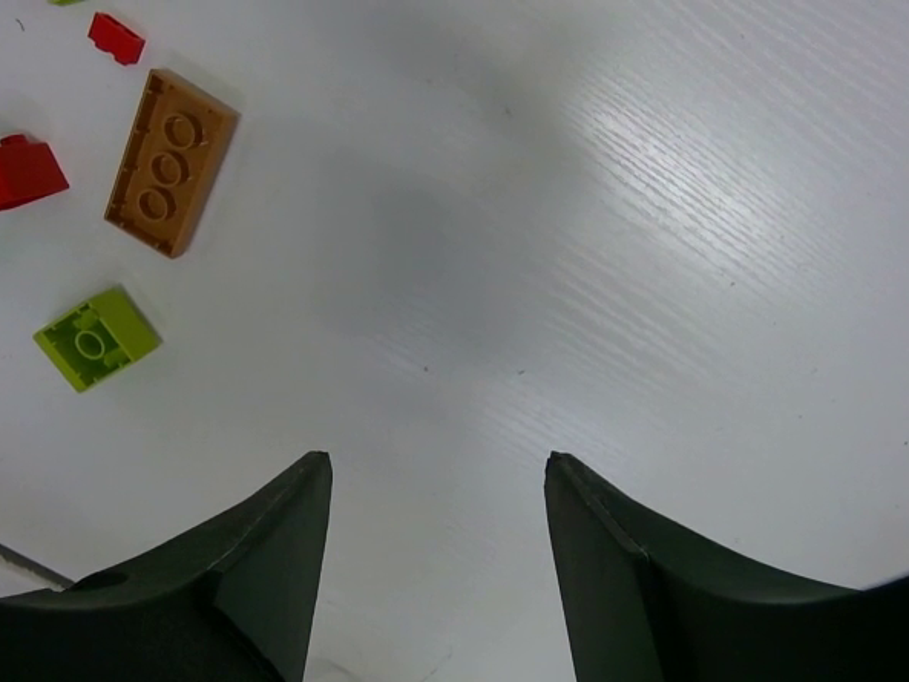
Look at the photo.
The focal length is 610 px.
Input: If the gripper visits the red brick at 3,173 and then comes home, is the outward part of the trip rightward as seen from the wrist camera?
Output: No
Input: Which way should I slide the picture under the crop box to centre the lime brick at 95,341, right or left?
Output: Right
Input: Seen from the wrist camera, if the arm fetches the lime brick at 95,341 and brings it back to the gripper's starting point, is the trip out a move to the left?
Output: Yes
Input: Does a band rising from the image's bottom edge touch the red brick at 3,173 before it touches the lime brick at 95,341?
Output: No
